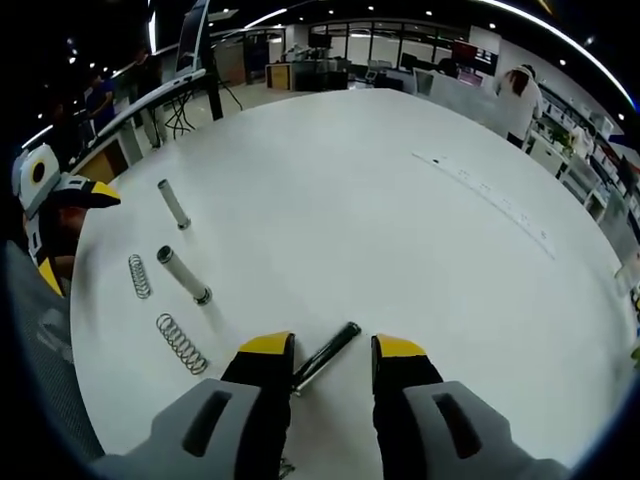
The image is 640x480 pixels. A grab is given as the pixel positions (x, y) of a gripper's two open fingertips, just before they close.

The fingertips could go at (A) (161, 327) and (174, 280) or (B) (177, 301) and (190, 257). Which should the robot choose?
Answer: B

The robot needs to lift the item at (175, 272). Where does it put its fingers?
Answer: [[170, 295], [200, 261]]

